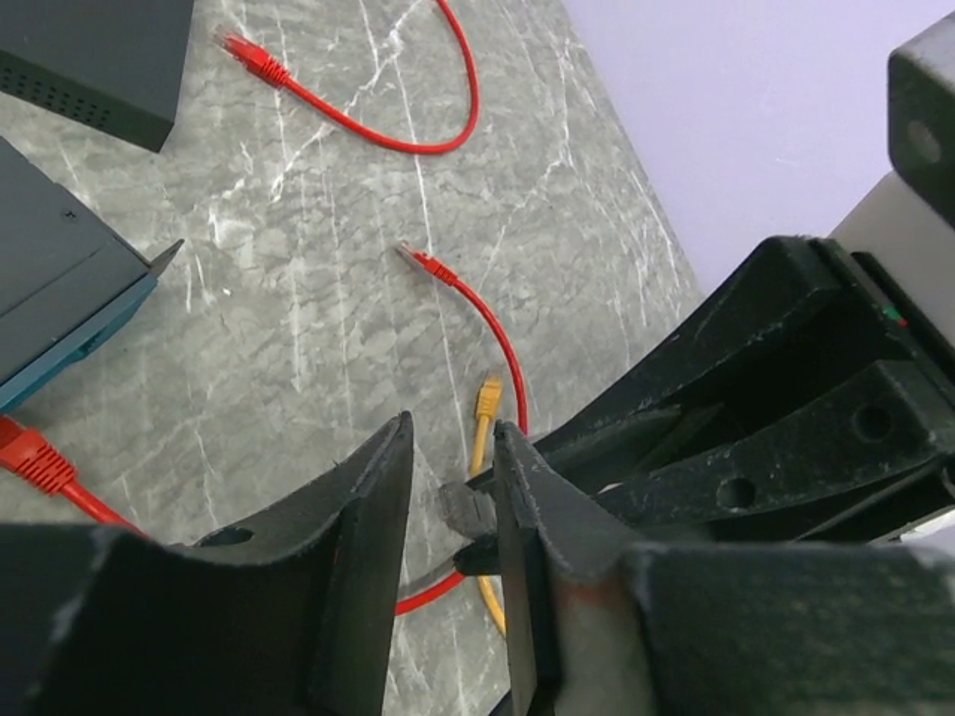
Counting pixel columns from the left edge, does the red plug at pixel 260,63 come after the middle column?
Answer:
No
If the next step is backing off from the red plug at pixel 260,63, which way, right or left in the camera image, should the gripper head?
Answer:
Right
